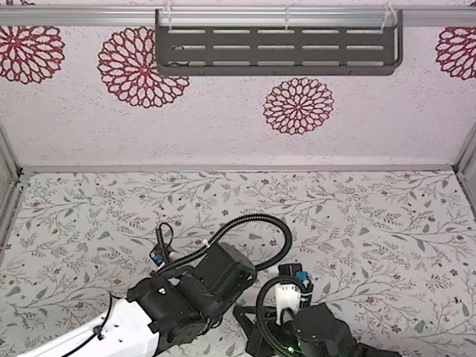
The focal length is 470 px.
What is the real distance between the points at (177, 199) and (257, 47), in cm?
41.4
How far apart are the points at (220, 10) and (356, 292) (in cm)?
64.3
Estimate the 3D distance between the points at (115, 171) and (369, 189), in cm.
65.4
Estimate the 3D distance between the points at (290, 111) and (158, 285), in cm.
72.2
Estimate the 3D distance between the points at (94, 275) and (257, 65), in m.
0.56
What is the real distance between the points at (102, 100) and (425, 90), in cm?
76.0
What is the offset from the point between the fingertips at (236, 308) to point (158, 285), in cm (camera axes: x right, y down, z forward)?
-10.3, -7.4, -23.3
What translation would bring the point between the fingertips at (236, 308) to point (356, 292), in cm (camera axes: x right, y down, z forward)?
26.3, 0.5, 20.3
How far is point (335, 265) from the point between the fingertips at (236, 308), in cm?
33.8
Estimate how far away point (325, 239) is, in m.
1.11
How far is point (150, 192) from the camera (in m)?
1.19
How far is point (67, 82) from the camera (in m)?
1.08
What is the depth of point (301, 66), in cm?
94.9
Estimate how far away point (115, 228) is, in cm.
111.9
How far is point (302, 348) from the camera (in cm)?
63.4
